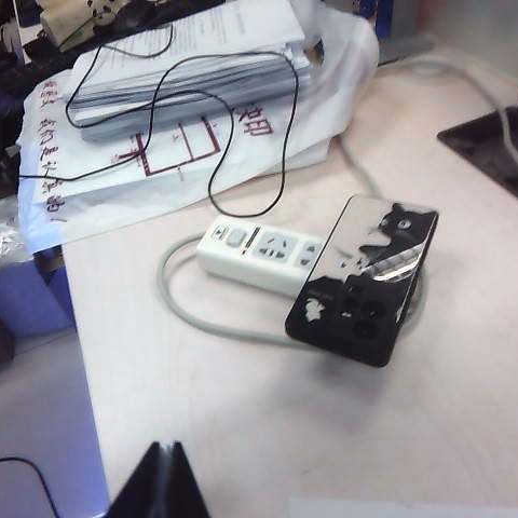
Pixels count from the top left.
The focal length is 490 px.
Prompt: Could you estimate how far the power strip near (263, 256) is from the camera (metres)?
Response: 0.452 m

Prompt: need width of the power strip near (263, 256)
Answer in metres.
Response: 0.061 m

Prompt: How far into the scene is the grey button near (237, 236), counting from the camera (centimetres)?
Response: 47.4 cm

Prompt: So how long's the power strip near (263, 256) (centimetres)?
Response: 11.1 cm

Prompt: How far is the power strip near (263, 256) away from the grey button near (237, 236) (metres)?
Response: 0.037 m

